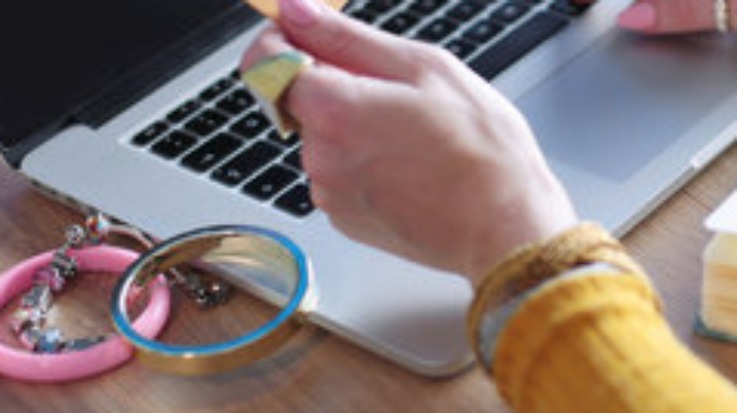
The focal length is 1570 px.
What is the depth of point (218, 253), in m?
0.826
